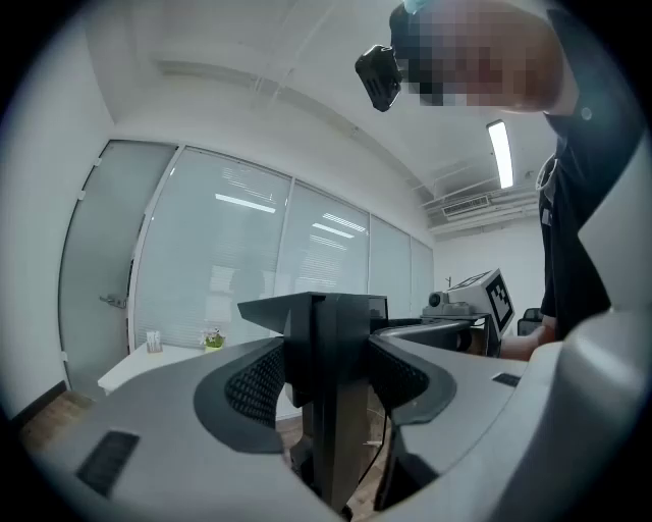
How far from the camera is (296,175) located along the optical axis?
1422 millimetres

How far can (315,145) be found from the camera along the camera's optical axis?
5.202ft

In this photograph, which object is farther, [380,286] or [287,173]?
[380,286]

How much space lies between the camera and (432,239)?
290.4 centimetres

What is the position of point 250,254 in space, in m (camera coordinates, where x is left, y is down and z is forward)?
(0.612, -0.054, 1.159)

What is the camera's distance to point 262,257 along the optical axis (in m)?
1.206

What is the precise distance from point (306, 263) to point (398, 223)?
169.3 cm

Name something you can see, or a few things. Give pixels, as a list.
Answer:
- fluorescent ceiling strip (500,154)

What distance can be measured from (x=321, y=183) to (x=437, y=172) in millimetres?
2088

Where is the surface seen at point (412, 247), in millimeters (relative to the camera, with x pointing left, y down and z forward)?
(-1454, -236, 2403)

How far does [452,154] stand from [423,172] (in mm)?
570

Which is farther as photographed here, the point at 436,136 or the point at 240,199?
the point at 436,136

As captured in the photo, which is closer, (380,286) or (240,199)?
(240,199)

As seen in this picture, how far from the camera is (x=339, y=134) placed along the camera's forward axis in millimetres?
1821

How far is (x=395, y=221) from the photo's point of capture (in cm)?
220.8

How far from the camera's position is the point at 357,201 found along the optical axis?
1821 mm

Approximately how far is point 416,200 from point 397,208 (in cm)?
86.0

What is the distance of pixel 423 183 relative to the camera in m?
2.308
